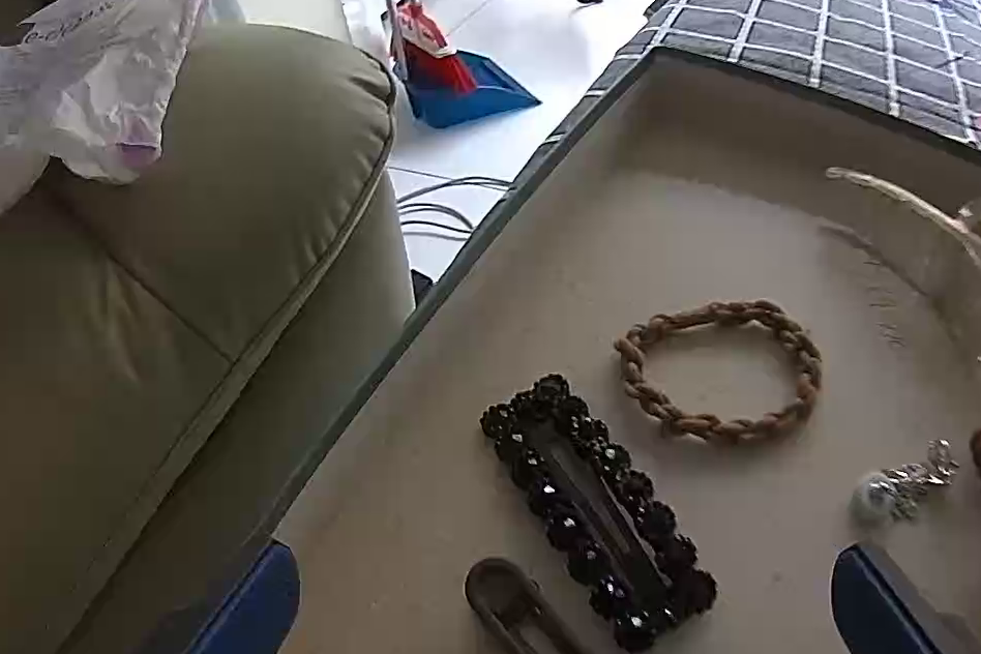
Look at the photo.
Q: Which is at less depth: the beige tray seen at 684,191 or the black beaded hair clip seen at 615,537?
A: The nearer one is the black beaded hair clip.
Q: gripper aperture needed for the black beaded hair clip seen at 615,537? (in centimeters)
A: It's about 2.9 cm across.
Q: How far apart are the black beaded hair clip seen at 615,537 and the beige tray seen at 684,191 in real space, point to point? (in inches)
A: Roughly 5.4 in in a straight line.
